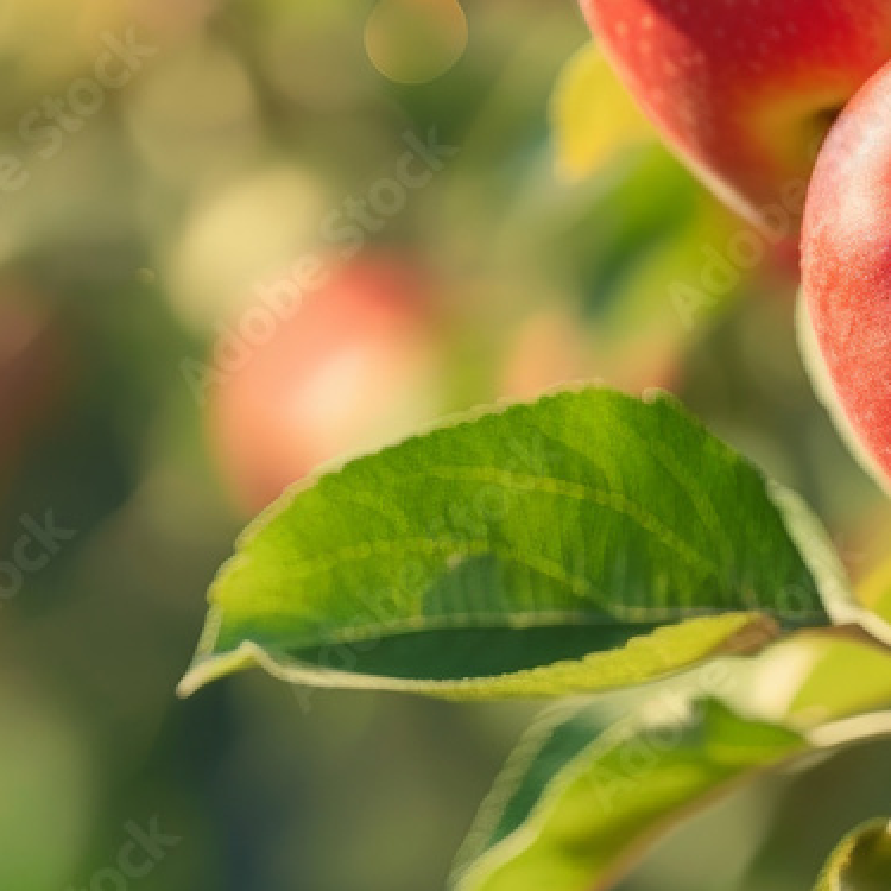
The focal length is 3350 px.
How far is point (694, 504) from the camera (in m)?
0.408
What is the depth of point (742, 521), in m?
0.410
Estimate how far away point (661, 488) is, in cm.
40.7
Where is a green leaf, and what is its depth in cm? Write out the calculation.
Position in the image: (519, 559)
Endpoints: (210, 597), (813, 521)
Apparent size = sqrt((813 - 210)^2 + (597 - 521)^2) = 608 px
Actual size ≈ 7.3 cm
Depth = focal length * actual size / apparent size = 3350 * 7.3 / 608 = 40.2 cm
